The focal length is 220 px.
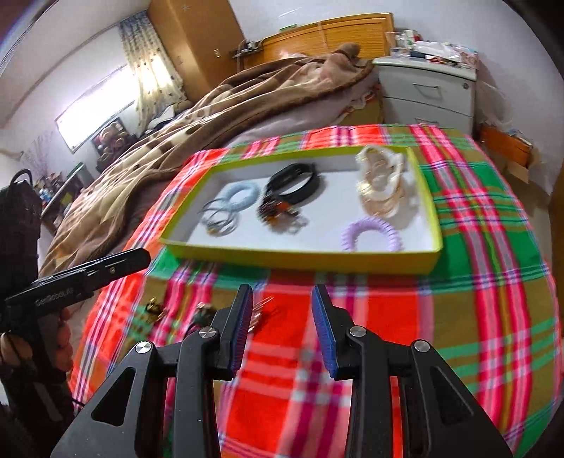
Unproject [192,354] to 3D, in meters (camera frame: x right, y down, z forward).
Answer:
(-0.030, 0.040, 0.062)

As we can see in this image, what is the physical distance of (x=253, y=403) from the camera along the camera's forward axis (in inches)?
4.75

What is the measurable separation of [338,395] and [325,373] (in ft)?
0.06

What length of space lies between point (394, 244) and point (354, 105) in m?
0.73

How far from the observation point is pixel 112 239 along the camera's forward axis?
1.439 feet

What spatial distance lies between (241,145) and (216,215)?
0.660 feet

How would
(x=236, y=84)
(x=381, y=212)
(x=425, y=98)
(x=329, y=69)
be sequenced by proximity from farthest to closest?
1. (x=236, y=84)
2. (x=329, y=69)
3. (x=425, y=98)
4. (x=381, y=212)

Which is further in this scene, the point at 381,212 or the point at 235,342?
the point at 381,212

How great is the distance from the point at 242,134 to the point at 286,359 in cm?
54.7

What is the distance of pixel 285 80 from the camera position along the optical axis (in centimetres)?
88.7

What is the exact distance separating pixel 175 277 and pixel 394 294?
0.22 meters

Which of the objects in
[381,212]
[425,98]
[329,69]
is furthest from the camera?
[329,69]

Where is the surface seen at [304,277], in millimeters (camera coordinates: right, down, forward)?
(20, 34, 180)

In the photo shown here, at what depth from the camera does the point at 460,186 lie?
181mm

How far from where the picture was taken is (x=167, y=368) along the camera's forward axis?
61 mm

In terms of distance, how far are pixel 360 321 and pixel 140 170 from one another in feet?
2.87

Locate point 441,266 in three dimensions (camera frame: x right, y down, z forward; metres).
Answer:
(0.132, 0.025, 0.141)

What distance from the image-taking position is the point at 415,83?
1.684 ft

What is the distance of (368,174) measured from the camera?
18.8 cm

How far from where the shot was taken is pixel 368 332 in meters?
0.07

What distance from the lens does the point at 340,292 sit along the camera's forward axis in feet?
0.53

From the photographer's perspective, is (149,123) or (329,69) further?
(149,123)

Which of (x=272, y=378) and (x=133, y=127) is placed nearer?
(x=272, y=378)
